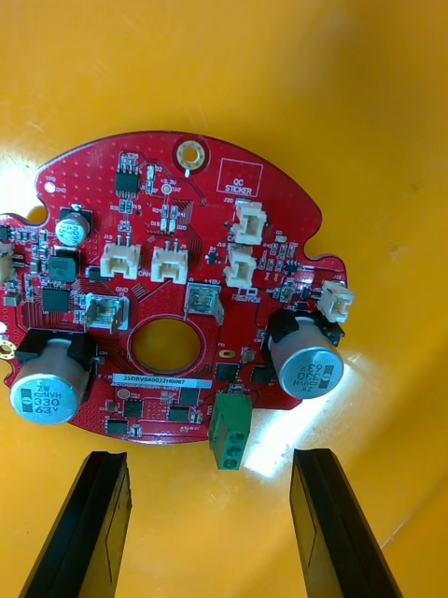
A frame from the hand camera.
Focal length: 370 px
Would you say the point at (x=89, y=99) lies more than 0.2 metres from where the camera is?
no
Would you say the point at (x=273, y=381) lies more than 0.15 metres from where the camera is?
no
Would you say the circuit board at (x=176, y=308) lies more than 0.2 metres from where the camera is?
no
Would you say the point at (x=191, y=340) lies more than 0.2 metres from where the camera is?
no
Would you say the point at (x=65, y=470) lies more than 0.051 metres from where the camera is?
yes
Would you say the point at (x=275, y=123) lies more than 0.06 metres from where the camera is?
yes
